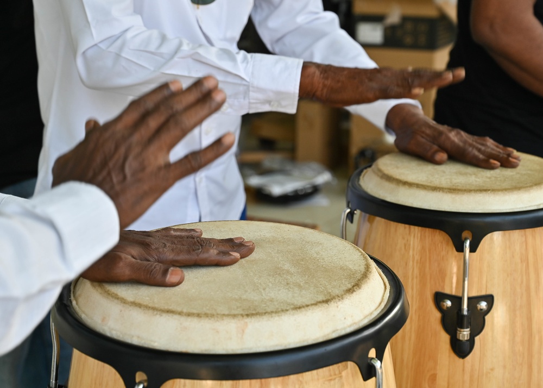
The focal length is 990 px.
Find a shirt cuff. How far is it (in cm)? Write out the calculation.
Position in the image: (79, 220)
Edge pixels: (50, 191), (108, 250)
Span in pixels = √((108 − 50)² + (250 − 191)²) = 83 px
Real span ≈ 6.2 cm
Distance = focal length × real span / span in pixels = 990 × 6.2 / 83 = 74.0 cm
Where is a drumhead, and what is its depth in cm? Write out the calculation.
Position in the image: (245, 295)
Edge pixels: (80, 319), (384, 277)
Span in pixels = √((384 − 80)² + (319 − 277)²) = 307 px
Real span ≈ 26.4 cm
Distance = focal length × real span / span in pixels = 990 × 26.4 / 307 = 85.1 cm
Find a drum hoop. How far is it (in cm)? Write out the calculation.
Position in the image: (238, 362)
Edge pixels: (75, 348), (401, 326)
Span in pixels = √((401 − 75)² + (348 − 326)²) = 327 px
Real span ≈ 26.7 cm
Distance = focal length × real span / span in pixels = 990 × 26.7 / 327 = 80.8 cm
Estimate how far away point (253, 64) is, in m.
1.10
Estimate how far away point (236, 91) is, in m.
1.11
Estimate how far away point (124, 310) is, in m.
0.84
